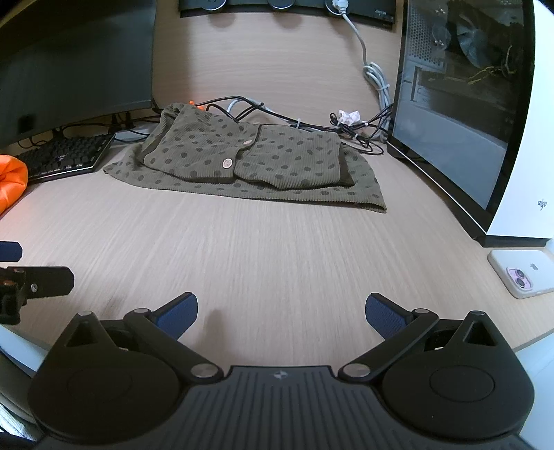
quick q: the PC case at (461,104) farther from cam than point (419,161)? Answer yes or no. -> No
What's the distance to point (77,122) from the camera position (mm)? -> 397 mm
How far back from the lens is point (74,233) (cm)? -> 22.3 cm
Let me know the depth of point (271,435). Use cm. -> 3.6 cm
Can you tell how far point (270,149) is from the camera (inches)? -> 14.4 in
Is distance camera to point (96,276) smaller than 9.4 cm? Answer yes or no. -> No
